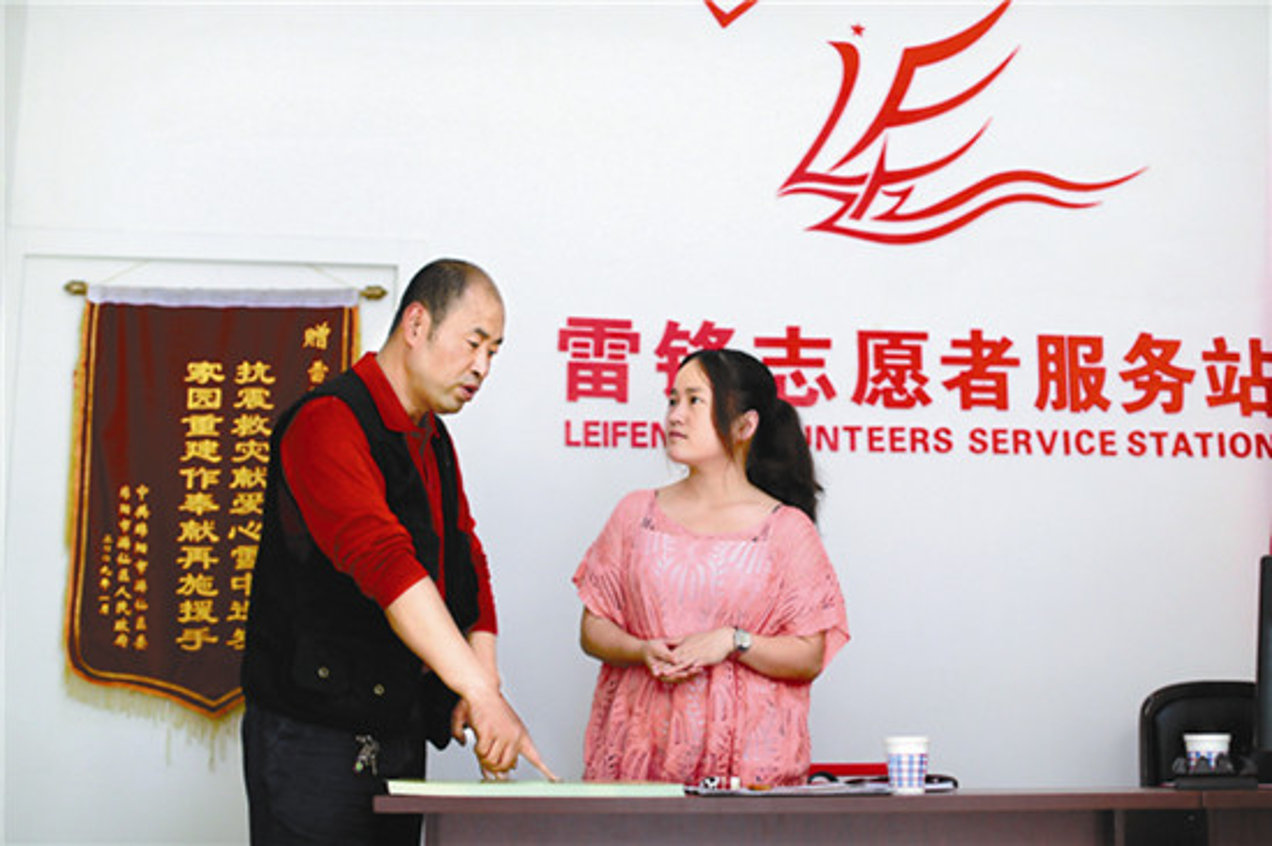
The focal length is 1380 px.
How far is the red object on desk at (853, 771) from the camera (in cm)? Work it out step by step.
Opposite edges: (809, 772), (887, 769)
True size ≈ 13.7 cm
Size in pixels = sqrt((887 - 809)^2 + (772 - 769)^2) = 78 px
Distance = focal length * true size / size in pixels = 1380 * 13.7 / 78 = 242.4 cm
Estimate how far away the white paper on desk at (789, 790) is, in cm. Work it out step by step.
Opposite edges: (685, 792), (889, 789)
True size ≈ 29.0 cm
Size in pixels = sqrt((889 - 685)^2 + (792 - 789)^2) = 204 px
Distance = focal length * true size / size in pixels = 1380 * 29.0 / 204 = 196.2 cm
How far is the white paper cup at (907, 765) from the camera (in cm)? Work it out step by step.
Opposite edges: (907, 735), (907, 795)
True size ≈ 8.6 cm
Size in pixels = 795 - 735 = 60 px
Distance = focal length * true size / size in pixels = 1380 * 8.6 / 60 = 197.8 cm
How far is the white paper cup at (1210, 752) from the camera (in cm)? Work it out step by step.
Opposite edges: (1184, 751), (1230, 751)
True size ≈ 6.9 cm
Size in pixels = 1230 - 1184 = 46 px
Distance = focal length * true size / size in pixels = 1380 * 6.9 / 46 = 207.0 cm
